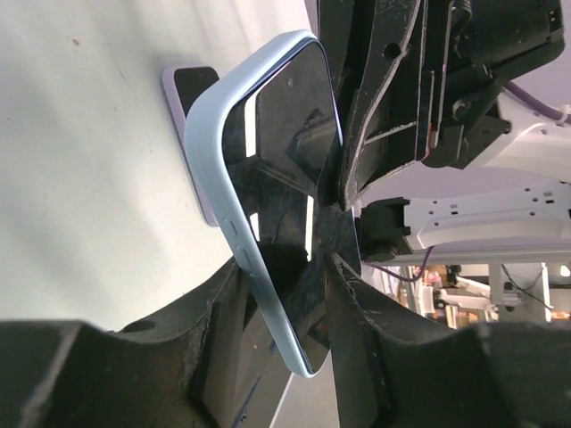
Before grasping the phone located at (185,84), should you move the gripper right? no
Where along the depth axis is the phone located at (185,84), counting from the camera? 30.2 cm
